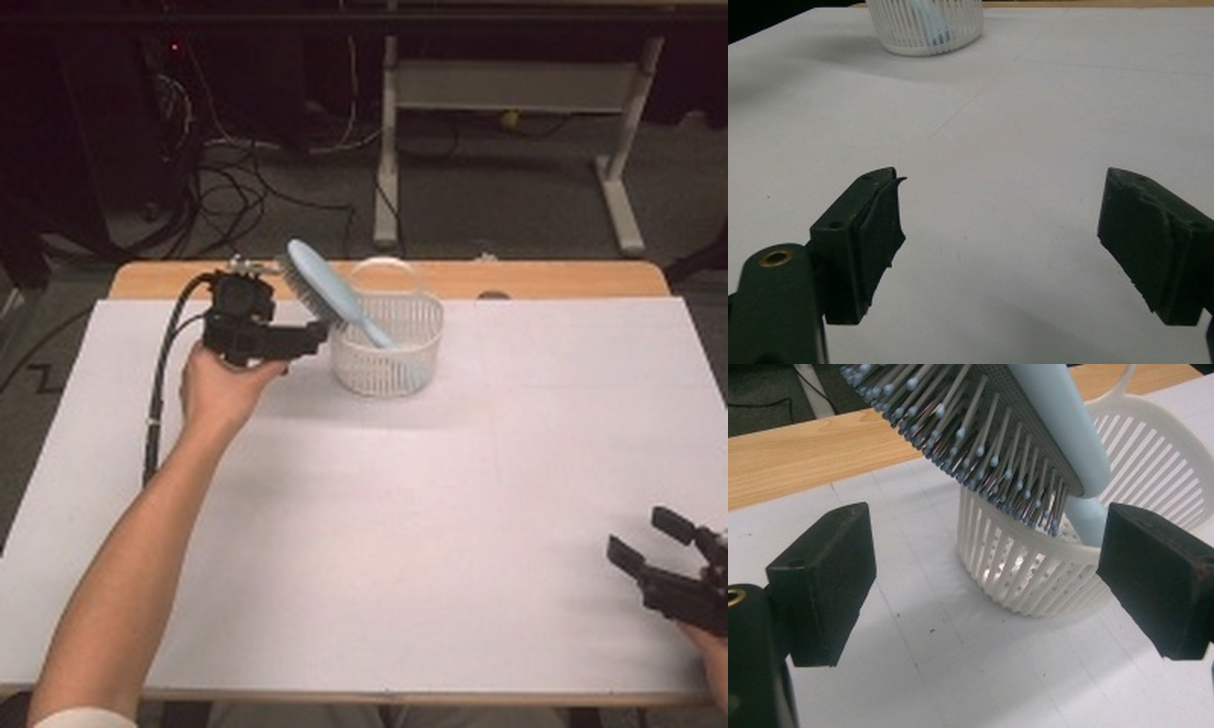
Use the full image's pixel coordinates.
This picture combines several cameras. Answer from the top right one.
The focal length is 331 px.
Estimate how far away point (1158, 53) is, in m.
0.279
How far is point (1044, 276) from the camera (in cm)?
14.7
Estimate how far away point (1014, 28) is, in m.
0.376
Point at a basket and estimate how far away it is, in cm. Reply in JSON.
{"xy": [926, 26], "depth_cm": 32.6}
